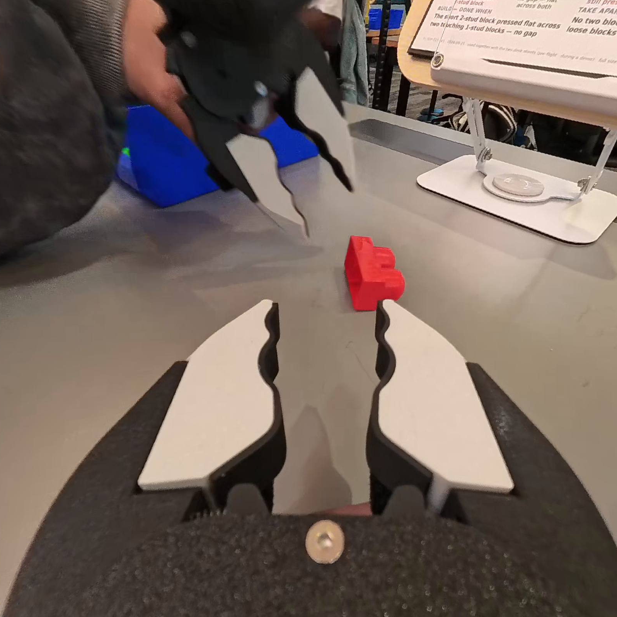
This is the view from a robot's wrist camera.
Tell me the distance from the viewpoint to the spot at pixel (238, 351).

9.6 centimeters.

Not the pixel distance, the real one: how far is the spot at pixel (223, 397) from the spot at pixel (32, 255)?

35.3 centimeters.

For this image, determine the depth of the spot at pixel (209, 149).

20.9 centimeters.

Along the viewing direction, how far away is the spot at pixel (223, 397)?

8.0 centimeters.

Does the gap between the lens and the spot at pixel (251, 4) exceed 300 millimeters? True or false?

False.

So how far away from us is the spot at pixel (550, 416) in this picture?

18.2 centimeters.

